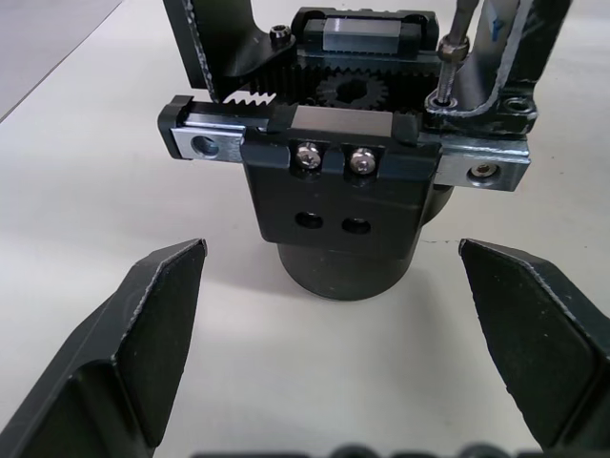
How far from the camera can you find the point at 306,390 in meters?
0.097

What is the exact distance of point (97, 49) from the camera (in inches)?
9.08

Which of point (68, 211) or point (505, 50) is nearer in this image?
point (505, 50)

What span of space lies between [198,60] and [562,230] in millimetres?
117

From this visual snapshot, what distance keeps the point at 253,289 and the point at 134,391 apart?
0.058 metres

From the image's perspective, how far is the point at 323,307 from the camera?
113 millimetres

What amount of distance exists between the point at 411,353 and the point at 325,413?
0.090 ft

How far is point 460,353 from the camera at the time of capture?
0.321 feet

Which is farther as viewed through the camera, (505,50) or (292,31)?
(292,31)

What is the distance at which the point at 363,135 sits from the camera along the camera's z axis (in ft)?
0.225

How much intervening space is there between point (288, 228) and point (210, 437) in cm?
5.5

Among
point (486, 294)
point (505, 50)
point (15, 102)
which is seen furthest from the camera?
point (15, 102)

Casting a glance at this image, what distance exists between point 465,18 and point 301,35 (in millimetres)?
39

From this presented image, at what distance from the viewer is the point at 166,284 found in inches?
2.95

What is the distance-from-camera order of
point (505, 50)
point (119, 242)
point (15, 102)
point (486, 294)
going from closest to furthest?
point (505, 50), point (486, 294), point (119, 242), point (15, 102)

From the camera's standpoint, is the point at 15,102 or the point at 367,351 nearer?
the point at 367,351

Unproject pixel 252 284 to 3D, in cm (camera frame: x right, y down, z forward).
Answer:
(-1.6, 1.9, 11.9)

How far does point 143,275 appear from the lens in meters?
0.074

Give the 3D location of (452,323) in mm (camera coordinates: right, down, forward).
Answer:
(42, 28, 104)

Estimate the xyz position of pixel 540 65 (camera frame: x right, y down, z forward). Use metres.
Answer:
(0.040, -0.026, 0.062)

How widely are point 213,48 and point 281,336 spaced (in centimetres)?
7.5

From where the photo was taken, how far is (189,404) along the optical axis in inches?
3.83

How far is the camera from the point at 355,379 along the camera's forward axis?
98 mm
